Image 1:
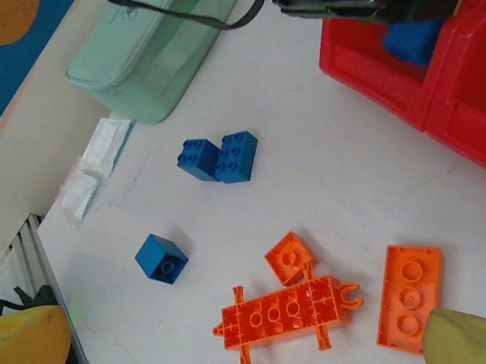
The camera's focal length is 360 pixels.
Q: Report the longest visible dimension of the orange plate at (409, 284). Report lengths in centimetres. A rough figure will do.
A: 6 cm
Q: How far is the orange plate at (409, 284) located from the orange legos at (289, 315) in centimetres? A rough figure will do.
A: 8 cm
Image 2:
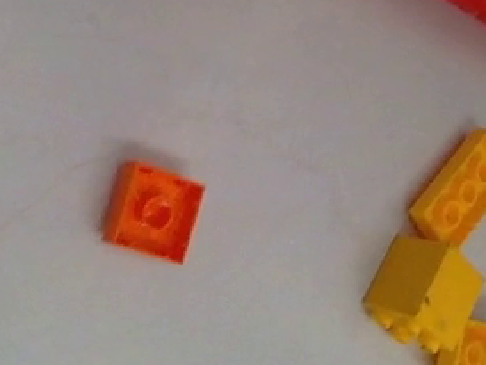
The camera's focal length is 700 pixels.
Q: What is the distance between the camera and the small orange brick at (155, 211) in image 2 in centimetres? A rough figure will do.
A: 26 cm
